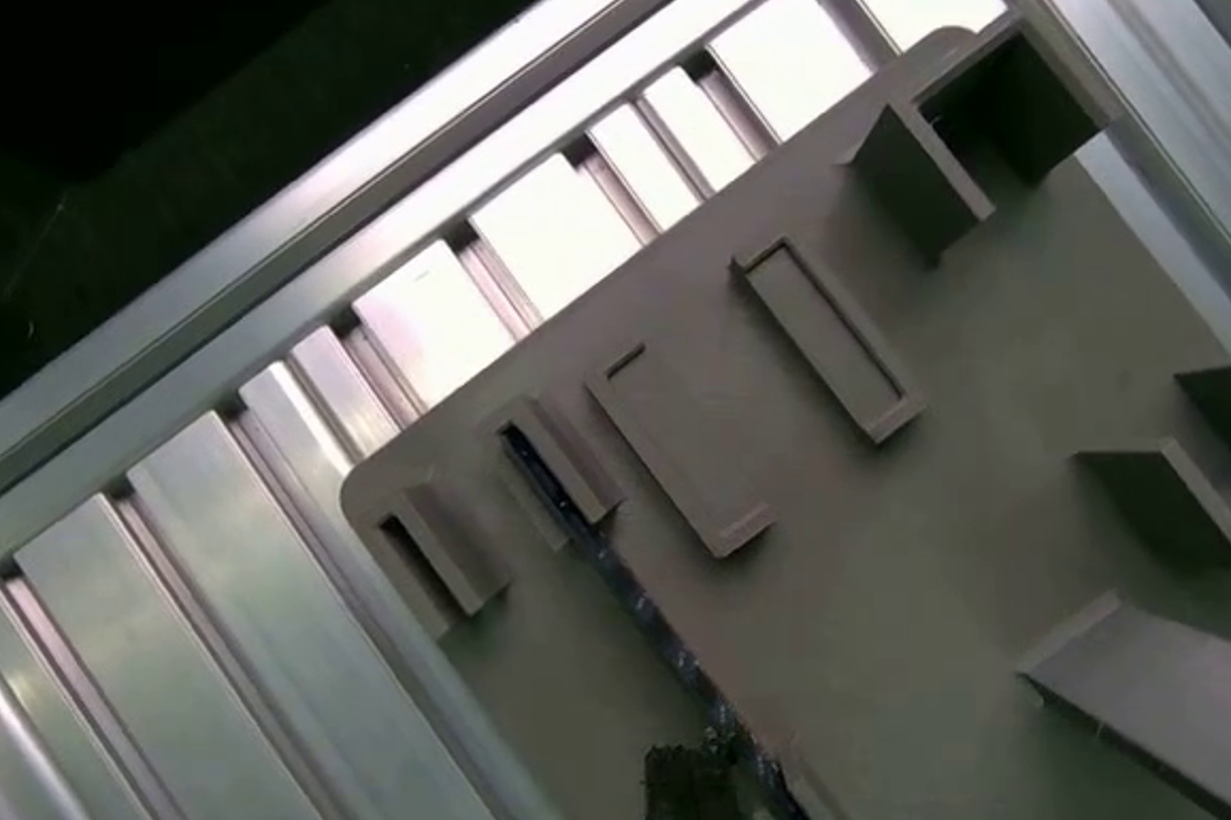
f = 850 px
### Q: distance between the grey fixture block at pixel (688,452) and the grey holder block at pixel (827,324)? Measure in centimetres. Answer in JSON.
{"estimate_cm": 4.6}

### What is the longest dimension of the grey fixture block at pixel (688,452)? Measure in centimetres. Answer in JSON.
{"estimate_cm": 5.5}

### How wide should I open the fingers to get around the grey fixture block at pixel (688,452)? Measure in centimetres. Answer in JSON.
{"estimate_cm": 1.9}

### Need to know how long the grey holder block at pixel (827,324) is before moving on. Measure in centimetres. Answer in JSON.
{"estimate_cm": 5.4}

